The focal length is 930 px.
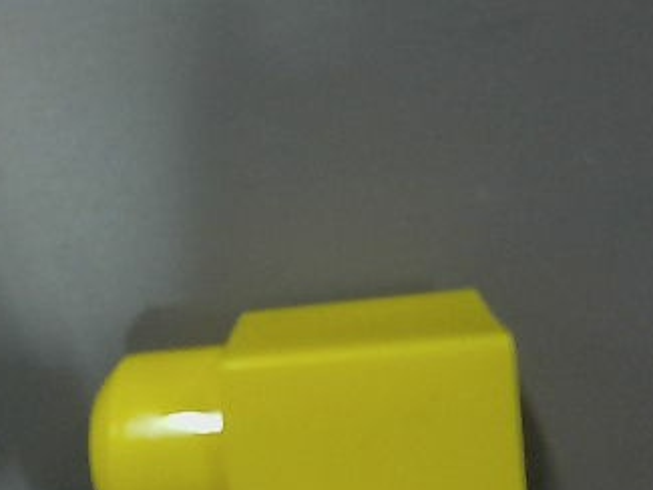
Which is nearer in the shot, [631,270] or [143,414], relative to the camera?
[143,414]

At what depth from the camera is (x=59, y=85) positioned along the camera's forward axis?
158 millimetres

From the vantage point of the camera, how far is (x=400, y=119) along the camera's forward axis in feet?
0.53

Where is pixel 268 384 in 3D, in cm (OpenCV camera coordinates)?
(-0.8, 1.9, 13.0)

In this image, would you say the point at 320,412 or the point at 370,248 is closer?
the point at 320,412

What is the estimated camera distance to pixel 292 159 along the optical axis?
0.527 feet

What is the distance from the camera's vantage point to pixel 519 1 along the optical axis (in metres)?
0.16

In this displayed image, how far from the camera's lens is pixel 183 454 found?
0.14m

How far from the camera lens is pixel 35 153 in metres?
0.16

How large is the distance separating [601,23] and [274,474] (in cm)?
9.2

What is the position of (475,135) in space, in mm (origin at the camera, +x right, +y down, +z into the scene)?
(25, -19, 161)

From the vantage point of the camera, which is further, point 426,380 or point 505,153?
point 505,153

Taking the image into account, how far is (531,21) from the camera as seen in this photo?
0.16 metres

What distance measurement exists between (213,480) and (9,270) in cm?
5.6

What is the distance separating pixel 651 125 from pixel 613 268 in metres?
0.03

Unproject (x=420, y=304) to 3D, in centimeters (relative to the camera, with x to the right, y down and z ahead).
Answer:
(1.5, 0.9, 15.2)

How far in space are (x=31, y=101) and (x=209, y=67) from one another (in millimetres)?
32

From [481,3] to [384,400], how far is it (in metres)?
0.07

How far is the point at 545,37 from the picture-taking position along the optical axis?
159 mm

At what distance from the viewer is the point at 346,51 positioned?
15.8 cm

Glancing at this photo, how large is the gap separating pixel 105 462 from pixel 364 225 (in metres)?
0.06
